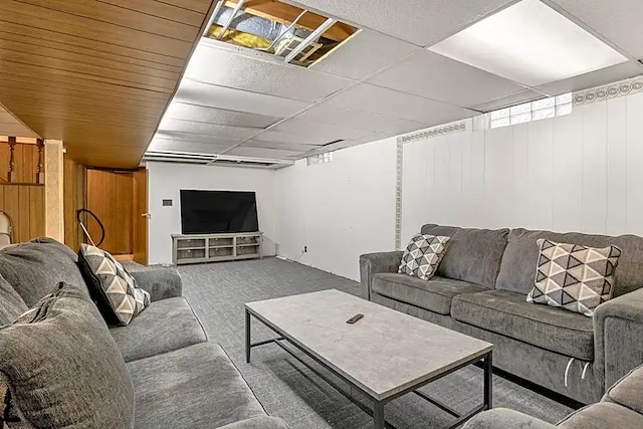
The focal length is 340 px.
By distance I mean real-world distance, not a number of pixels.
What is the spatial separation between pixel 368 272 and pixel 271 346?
123 cm

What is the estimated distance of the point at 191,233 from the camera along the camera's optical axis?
6.86 metres

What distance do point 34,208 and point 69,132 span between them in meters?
1.85

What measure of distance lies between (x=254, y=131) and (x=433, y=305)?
9.49ft

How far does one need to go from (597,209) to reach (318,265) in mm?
4293

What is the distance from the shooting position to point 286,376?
2320 mm

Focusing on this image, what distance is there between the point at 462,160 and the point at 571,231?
1.26 m

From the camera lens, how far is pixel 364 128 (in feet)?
13.6

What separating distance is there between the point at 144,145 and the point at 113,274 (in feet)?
8.30

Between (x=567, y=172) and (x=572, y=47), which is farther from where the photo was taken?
(x=567, y=172)

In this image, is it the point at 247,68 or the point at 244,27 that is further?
the point at 247,68

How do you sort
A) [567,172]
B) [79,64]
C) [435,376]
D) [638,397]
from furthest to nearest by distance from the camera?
[567,172] → [79,64] → [435,376] → [638,397]

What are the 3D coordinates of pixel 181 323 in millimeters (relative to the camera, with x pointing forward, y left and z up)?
(1977, 809, -626)

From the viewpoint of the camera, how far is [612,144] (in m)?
2.66

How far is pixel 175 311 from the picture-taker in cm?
217

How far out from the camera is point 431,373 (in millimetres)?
1484

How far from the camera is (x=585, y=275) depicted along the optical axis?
2.16 m

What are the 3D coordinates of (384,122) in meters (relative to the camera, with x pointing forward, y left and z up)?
(3.85, -0.70, 1.04)

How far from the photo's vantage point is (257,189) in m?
7.87

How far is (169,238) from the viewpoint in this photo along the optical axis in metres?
6.93

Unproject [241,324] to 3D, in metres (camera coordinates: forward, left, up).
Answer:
(3.33, 0.78, -1.06)

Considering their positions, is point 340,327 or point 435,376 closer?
point 435,376

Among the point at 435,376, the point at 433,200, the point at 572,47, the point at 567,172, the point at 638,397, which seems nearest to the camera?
the point at 638,397
